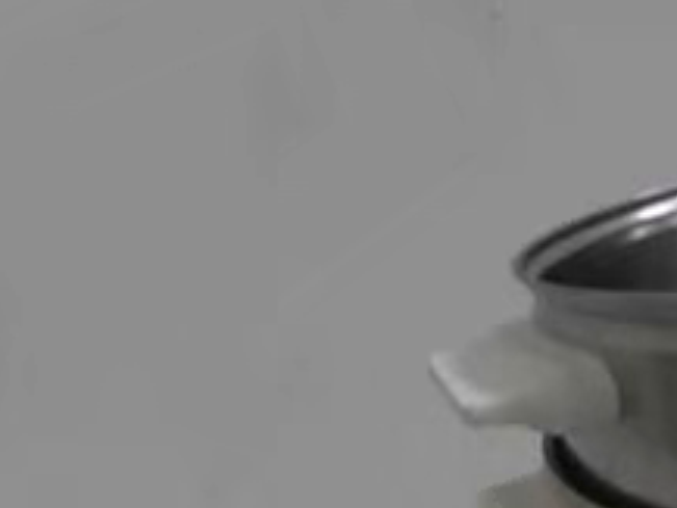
I need the actual distance from the point at 650,487 to the point at 76,440, not the on-screen one. I need it in m.
Answer:
0.426
How far is the point at 379,57 from where the picture was taken (m)?
Answer:
0.672
Is the point at 166,269 more distant from the camera than 1 m? (yes/no)
Answer:
No.
So how much further back is the point at 76,440 than the point at 650,487, then (m)?
Answer:
0.329
